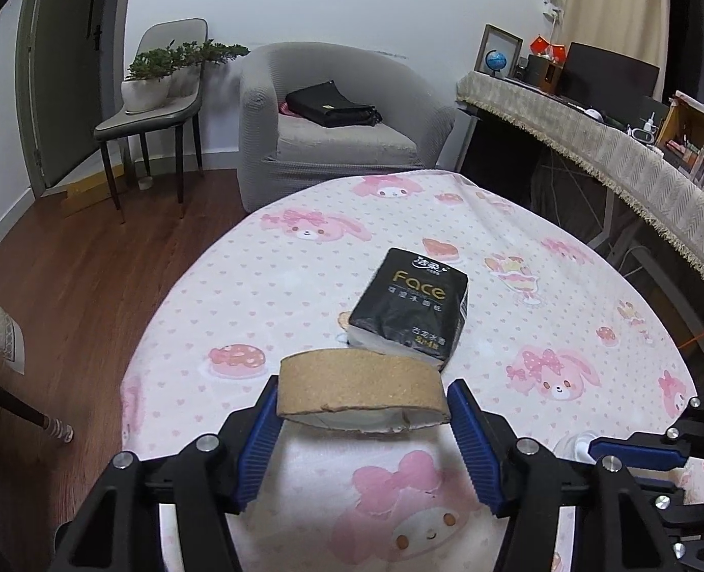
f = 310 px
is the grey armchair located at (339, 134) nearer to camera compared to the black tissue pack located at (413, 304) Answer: No
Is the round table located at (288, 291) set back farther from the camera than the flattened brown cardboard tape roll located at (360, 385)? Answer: Yes
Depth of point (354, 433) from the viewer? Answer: About 5.0 inches
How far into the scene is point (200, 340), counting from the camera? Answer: About 5.9 inches
